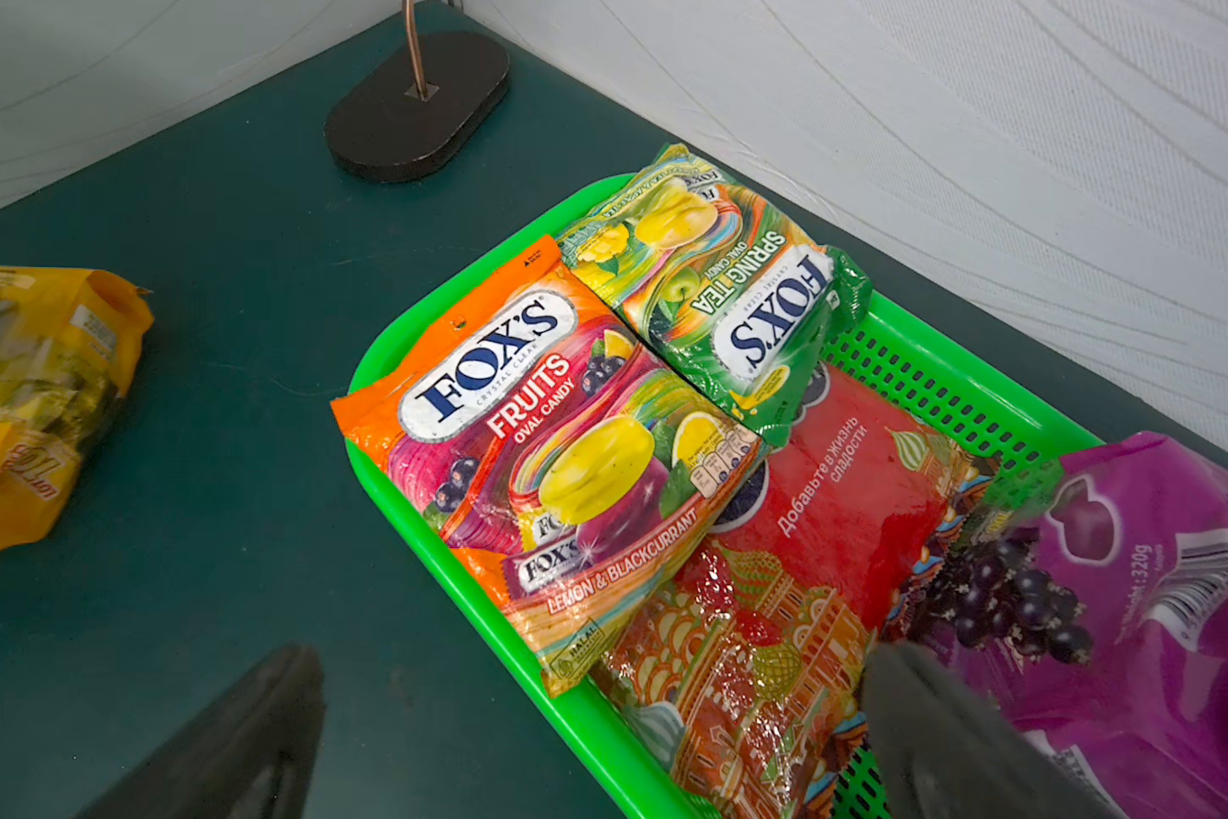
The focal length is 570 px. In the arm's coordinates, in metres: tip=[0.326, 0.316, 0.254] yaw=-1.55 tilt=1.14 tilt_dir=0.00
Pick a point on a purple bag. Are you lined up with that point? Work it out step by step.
Purple bag: at (1178, 607)
Going straight down, the gripper lands at: (555, 787)
Gap right in the image ≈ 0.203 m
Gap up in the image ≈ 0.039 m
Image right, in the arm's axes = (cos(yaw), sin(yaw)) = (cos(-1.55), sin(-1.55)) = (0.021, -1.000)
Image up, in the arm's axes = (-sin(yaw), cos(yaw)) = (1.000, 0.021)
Move = gap right × image right + gap up × image up = 0.203 × (0.021, -1.000) + 0.039 × (1.000, 0.021) = (0.043, -0.202) m
Goal = tip + move = (0.326, 0.316) + (0.043, -0.202) = (0.369, 0.114) m
Distance to move = √(0.043² + (-0.202)²) = 0.207 m
Lined up (within 0.02 m)? 0.207 ≥ 0.02, so no
